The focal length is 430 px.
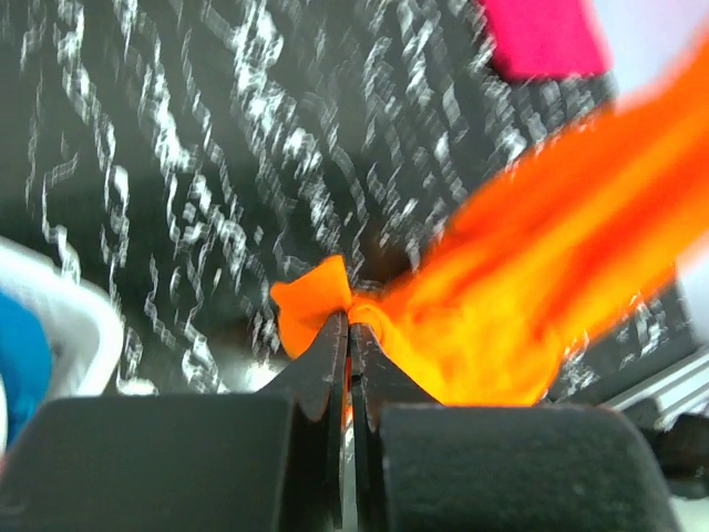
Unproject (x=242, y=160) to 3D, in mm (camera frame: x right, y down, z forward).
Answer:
(-118, -114, 447)

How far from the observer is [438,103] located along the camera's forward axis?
564mm

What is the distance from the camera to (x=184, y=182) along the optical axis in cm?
42.0

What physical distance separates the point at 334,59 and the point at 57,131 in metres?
0.302

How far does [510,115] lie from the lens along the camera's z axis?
611 millimetres

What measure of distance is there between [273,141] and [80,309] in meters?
0.262

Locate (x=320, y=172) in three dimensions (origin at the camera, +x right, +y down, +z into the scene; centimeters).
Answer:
(-3.9, -10.9, 48.0)

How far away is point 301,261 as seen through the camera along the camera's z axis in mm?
454

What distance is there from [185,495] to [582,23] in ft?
2.837

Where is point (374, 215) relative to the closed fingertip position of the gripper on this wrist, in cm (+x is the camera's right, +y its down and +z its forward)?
(2.4, -8.2, 34.8)

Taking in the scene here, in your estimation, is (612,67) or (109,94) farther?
(612,67)

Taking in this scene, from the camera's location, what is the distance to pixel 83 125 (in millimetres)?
394

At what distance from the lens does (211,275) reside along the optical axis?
0.415 metres

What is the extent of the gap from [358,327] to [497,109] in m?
0.569

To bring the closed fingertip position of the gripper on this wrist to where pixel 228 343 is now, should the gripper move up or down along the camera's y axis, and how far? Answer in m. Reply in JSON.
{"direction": "down", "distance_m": 0.050}

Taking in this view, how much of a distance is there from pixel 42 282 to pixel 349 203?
299 millimetres

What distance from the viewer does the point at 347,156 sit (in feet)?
1.630

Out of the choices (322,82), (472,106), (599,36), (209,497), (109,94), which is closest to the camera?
(209,497)

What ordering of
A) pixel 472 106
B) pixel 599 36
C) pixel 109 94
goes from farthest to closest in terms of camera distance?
pixel 599 36, pixel 472 106, pixel 109 94

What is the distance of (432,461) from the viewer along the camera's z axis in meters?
0.031

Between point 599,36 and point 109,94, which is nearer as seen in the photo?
point 109,94

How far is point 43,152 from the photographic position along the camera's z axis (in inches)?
14.87

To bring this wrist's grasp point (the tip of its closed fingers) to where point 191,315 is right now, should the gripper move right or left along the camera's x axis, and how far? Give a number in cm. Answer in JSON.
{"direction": "left", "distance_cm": 15.2}

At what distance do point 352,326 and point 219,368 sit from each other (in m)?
0.311

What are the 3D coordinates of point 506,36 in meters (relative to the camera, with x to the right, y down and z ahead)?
(0.215, -0.335, 0.612)

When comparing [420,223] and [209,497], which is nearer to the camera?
[209,497]

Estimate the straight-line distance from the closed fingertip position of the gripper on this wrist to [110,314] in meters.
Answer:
0.213
